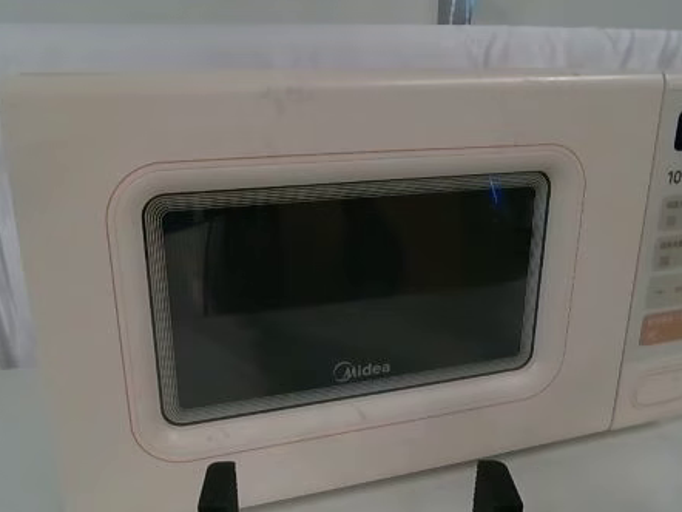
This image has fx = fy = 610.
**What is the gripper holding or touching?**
Nothing that can be seen

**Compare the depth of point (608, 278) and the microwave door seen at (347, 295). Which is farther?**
point (608, 278)

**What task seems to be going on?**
The gripper is facing a closed microwave, perhaps about to open or operate it.

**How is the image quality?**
Dim and slightly blurry

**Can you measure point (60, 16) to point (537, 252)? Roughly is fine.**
approx. 27 inches

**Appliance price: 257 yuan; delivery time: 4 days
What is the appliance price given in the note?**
257 yuan

